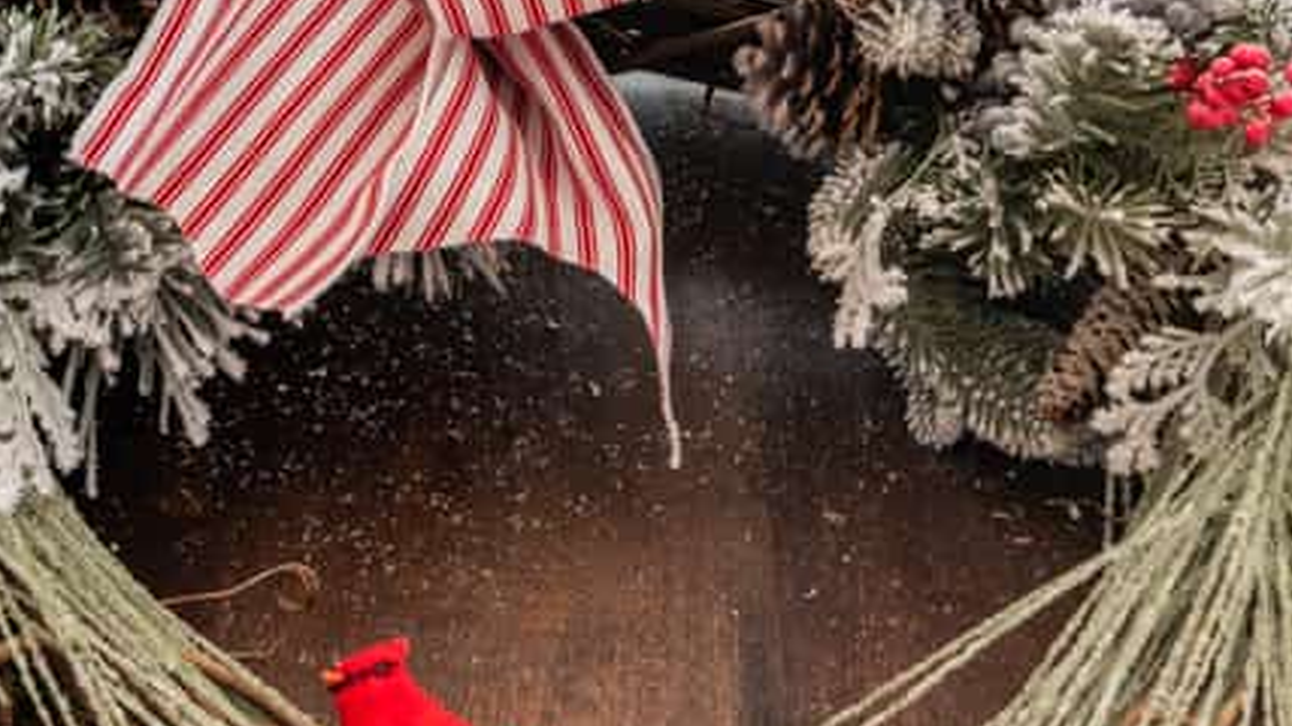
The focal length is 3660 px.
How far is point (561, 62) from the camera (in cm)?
125.4
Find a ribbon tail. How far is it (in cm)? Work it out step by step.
Location: (594, 183)
Endpoints: (537, 31), (682, 461)
Apparent span = √((682 − 537)² + (461 − 31)²) = 454 px
Actual span ≈ 15.3 cm
Depth = focal length × actual span ÷ apparent span = 3660 × 15.3 ÷ 454 = 123.3 cm
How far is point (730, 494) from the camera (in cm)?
130.0
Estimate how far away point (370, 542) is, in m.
1.280
